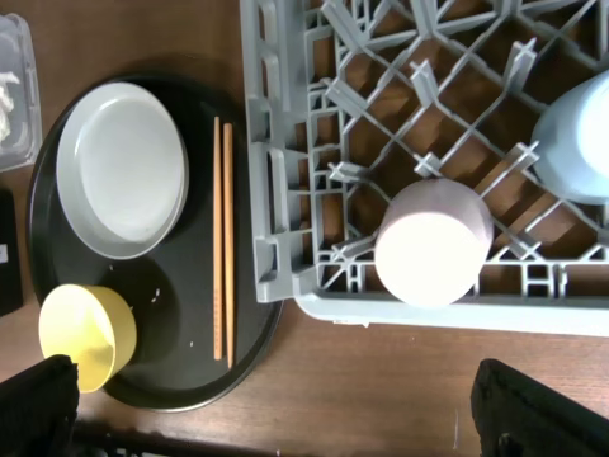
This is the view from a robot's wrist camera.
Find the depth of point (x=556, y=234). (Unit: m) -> 0.305 m
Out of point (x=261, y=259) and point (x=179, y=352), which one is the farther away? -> Point (x=179, y=352)
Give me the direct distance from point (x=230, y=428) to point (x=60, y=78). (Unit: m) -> 0.461 m
